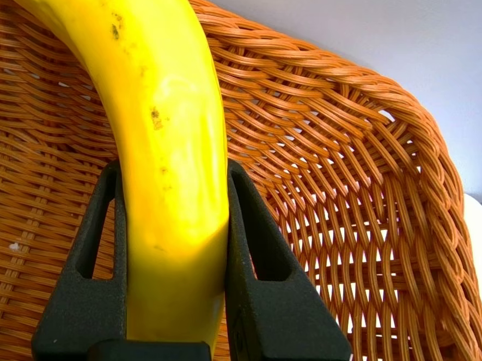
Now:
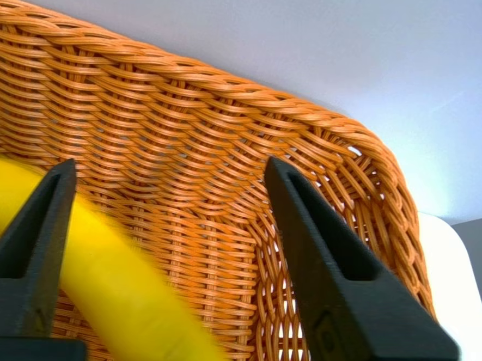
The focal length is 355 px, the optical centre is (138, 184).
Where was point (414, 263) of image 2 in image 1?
[458, 247]
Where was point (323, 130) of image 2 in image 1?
[351, 89]
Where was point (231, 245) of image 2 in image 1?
hidden
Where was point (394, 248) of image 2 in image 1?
[433, 230]
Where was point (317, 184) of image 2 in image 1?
[340, 157]
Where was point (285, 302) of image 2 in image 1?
hidden
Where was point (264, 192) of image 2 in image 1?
[277, 164]
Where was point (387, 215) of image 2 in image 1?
[425, 191]
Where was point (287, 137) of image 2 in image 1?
[308, 97]
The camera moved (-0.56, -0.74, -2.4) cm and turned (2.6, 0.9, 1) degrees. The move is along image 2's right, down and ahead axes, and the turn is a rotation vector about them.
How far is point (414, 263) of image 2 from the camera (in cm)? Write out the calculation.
Same point in image 1: (458, 247)
Lens distortion: small
With the camera's turn undone = (458, 247) rotated by (-2.6, -0.9, -1) degrees = (452, 257)
Disparity in x = 452 - 414 = 38 px
Pixels from centre = 452 - 138 = 314 px
Depth = (focal length * move right - pixels from centre * move ahead) / disparity = (355 * (-0.56) - 314 * (-2.4)) / 38 = (-198.8 - (-753.6)) / 38 = 554.8 / 38 = 14.6 cm
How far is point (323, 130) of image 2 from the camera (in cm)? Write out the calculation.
Same point in image 1: (351, 89)
Lens distortion: small
With the camera's turn undone = (351, 89) rotated by (-2.6, -0.9, -1) degrees = (340, 103)
Disparity in y = 103 - 130 = -27 px
Pixels from centre = 103 - 184 = -81 px
Depth = (focal length * move down - pixels from centre * move ahead) / disparity = (355 * (-0.74) - (-81) * (-2.4)) / (-27) = (-262.7 - 194.4) / (-27) = -457.1 / (-27) = 16.9 cm
